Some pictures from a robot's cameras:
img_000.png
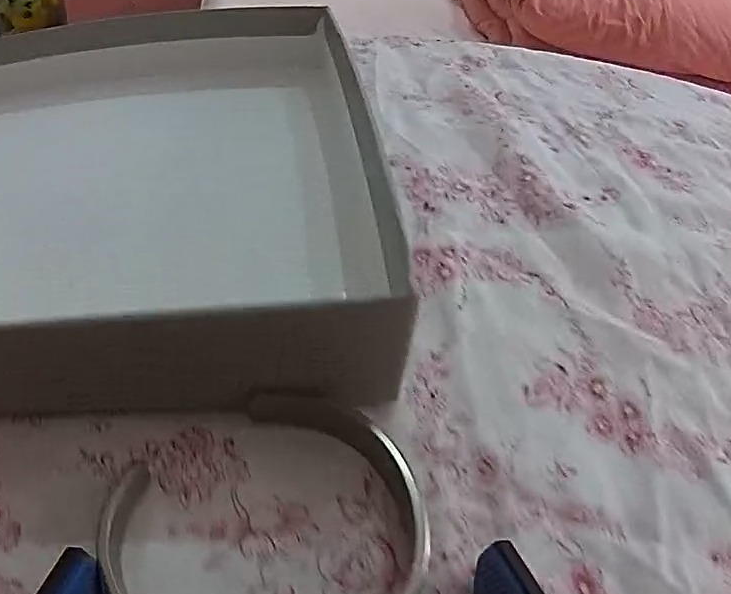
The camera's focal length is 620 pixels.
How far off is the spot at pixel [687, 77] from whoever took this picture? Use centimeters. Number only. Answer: 101.9
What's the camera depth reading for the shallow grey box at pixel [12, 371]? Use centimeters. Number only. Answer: 12.0
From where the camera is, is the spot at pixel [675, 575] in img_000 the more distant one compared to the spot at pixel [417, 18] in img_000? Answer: nope
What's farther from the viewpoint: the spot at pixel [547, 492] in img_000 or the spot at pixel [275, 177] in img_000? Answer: spot at pixel [275, 177] in img_000
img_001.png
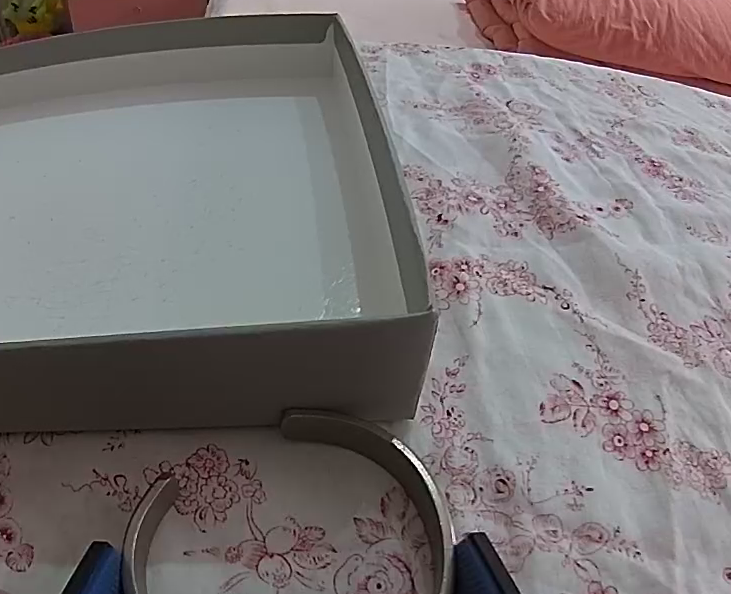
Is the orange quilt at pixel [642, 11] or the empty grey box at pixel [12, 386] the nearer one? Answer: empty grey box
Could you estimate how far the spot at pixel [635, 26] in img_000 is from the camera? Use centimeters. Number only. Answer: 96.3
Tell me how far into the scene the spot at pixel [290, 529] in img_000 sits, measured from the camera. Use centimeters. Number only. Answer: 12.2
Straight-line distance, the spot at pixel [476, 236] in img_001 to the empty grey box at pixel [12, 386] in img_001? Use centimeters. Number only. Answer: 14.8
